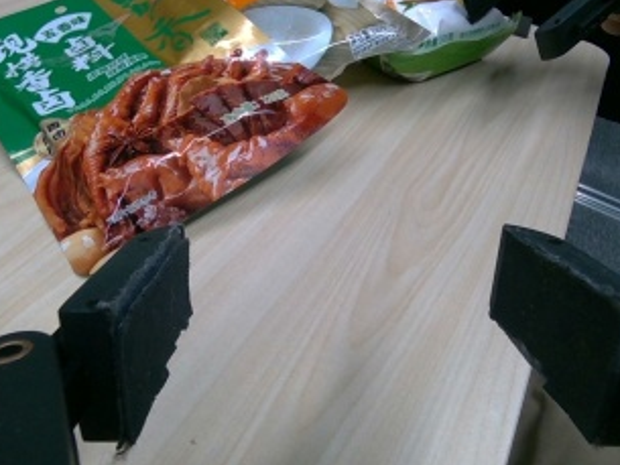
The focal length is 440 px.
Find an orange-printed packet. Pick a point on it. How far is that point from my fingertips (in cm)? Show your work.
Where the fingertips would meet: pixel (340, 252), depth ≈ 11.4 cm
Orange-printed packet: pixel (143, 100), depth ≈ 24.6 cm
Ahead = object depth - fingertip depth = 24.6 - 11.4 = 13.2 cm
Right of the fingertips ≈ -9.9 cm
Down from the fingertips ≈ -7.6 cm
Total distance = √(ahead² + right² + down²) = √(13.2² + (-9.9)² + (-7.6)²) = 18.2 cm
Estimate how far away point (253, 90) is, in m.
0.248
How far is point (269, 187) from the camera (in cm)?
24.2
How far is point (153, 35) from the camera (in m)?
0.286
